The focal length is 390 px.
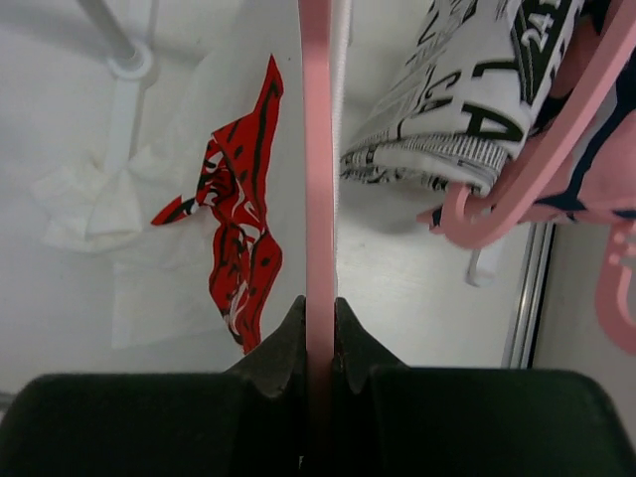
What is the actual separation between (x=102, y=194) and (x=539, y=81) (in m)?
0.495

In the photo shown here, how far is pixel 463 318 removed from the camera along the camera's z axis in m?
0.571

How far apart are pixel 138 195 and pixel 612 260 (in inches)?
19.44

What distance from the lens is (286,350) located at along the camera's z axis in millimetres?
90

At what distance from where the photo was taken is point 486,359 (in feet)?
1.880

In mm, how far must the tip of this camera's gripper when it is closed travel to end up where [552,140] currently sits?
166

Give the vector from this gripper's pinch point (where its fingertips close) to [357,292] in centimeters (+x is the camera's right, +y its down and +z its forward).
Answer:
(5.1, 4.9, 40.3)

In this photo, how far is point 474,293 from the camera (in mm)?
576

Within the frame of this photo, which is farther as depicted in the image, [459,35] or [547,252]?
[547,252]

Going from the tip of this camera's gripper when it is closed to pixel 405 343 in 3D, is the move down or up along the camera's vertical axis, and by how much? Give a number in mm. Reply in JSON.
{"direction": "down", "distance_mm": 123}

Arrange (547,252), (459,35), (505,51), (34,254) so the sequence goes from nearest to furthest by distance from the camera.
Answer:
(505,51), (459,35), (34,254), (547,252)

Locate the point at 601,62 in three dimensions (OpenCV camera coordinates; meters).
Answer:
(0.147, -0.095, 0.204)

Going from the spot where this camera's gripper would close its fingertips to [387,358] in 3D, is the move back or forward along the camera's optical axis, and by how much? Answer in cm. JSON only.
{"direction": "back", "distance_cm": 6.3}

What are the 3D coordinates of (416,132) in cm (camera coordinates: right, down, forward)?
(7.0, -8.1, 29.2)

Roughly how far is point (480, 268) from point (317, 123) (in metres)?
0.531

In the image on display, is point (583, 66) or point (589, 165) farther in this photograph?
point (583, 66)

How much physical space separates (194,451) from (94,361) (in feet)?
1.870

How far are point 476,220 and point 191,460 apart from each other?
0.245 m

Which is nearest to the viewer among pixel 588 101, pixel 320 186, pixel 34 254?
pixel 320 186

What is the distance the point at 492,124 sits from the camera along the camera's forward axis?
0.253 m

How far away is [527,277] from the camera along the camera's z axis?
593mm

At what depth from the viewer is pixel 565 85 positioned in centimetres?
31.5

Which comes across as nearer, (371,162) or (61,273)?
(371,162)

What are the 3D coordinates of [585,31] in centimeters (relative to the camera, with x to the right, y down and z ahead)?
(20.8, -16.6, 30.5)

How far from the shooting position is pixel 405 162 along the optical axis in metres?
0.297

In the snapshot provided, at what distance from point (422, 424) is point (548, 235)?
2.217ft

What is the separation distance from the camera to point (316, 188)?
0.095m
